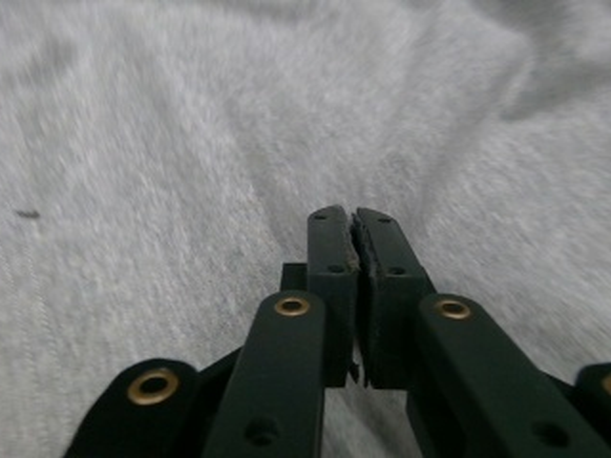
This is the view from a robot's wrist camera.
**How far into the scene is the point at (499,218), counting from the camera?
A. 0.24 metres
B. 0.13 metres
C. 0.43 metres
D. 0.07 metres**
B.

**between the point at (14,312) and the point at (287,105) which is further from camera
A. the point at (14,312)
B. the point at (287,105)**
B.

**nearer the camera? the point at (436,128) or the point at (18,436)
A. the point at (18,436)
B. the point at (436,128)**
A.

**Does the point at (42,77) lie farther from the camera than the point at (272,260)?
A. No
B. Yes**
B.

